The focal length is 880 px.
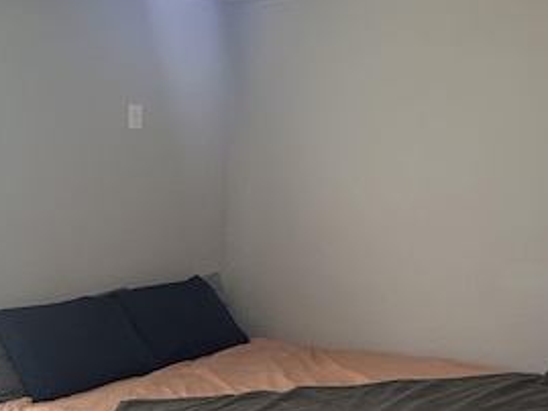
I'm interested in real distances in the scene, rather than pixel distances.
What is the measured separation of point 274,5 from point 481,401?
231 cm

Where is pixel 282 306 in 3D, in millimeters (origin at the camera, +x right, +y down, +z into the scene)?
(49, 505, 4584)

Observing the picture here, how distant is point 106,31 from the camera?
414 centimetres

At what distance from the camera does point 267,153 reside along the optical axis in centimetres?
461

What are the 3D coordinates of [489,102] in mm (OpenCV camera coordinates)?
(950, -451, 3792)

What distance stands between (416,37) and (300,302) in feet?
4.76

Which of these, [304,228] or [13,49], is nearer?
[13,49]

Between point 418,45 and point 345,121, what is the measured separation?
0.54m

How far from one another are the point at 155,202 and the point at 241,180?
0.53 metres

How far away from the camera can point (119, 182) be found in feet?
13.9

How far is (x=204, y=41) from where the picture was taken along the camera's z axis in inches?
182

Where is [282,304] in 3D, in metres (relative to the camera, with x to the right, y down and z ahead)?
(0.05, 0.50, 4.58)

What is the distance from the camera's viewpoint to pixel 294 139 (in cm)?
450

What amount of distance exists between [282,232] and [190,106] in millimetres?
803

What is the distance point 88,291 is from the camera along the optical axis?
4123 mm

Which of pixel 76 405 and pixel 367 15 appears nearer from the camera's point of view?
pixel 76 405

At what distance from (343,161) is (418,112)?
1.60ft

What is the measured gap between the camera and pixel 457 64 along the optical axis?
153 inches

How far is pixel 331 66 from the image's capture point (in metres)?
4.33

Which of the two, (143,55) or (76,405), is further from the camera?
(143,55)

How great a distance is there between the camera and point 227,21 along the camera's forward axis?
4705 mm
